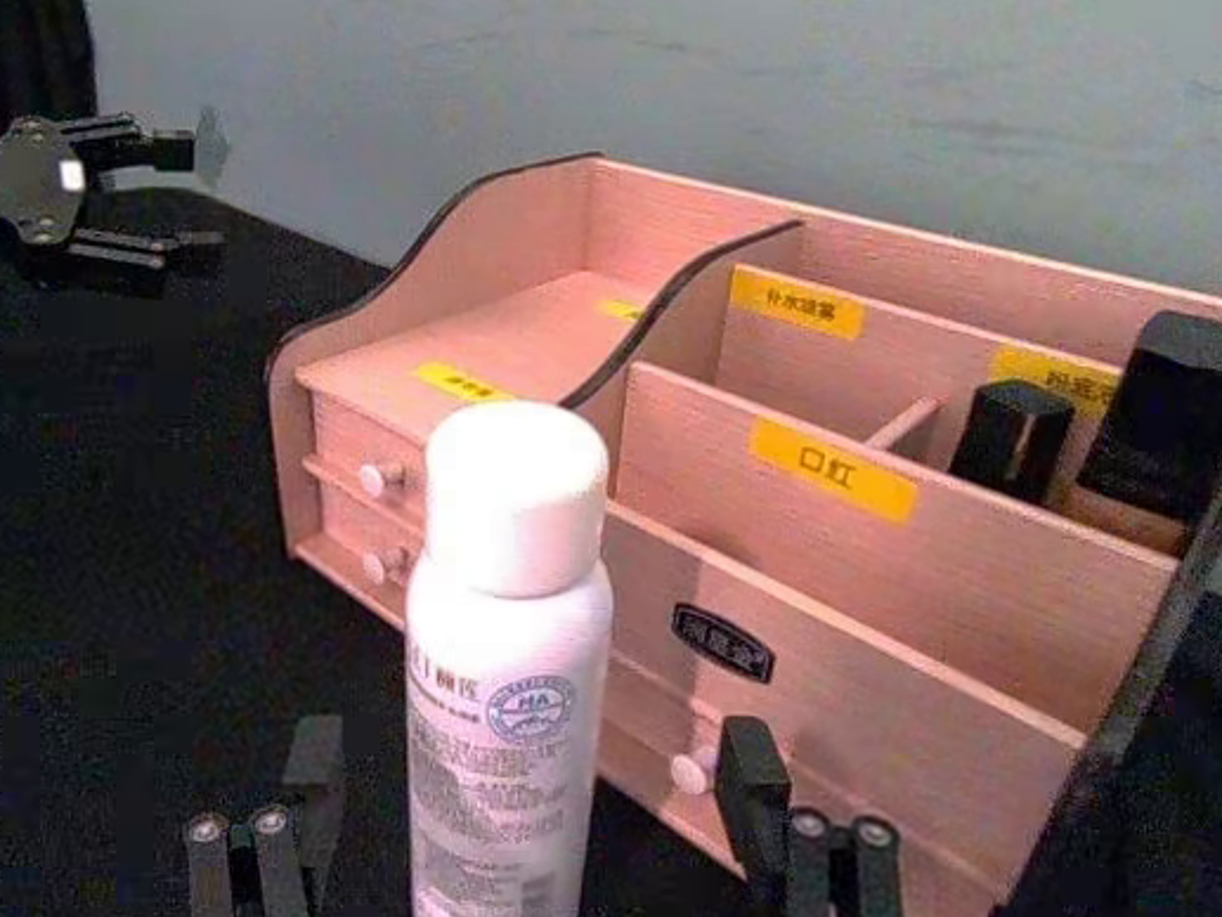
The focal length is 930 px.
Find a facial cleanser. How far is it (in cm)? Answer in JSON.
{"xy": [507, 677], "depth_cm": 18.2}
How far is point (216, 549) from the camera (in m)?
0.389
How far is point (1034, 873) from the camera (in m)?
0.186
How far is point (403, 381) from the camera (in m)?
0.342
